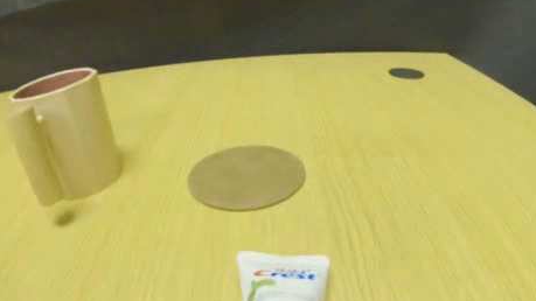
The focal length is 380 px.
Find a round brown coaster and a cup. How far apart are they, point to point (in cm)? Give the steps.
Round brown coaster: pixel (246, 177), depth: about 28.4 cm
Cup: pixel (63, 133), depth: about 24.4 cm
Gap across the image: about 13.7 cm
Depth gap = 28.4 - 24.4 = 4.0 cm
Straight-line distance = sqrt(gap across the image^2 + depth gap^2) = sqrt(13.7^2 + 4.0^2) = 14.3 cm
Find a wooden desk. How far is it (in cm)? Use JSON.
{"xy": [506, 214], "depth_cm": 21.7}
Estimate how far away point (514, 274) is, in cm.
17.0
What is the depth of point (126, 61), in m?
0.64
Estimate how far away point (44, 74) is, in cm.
61.5
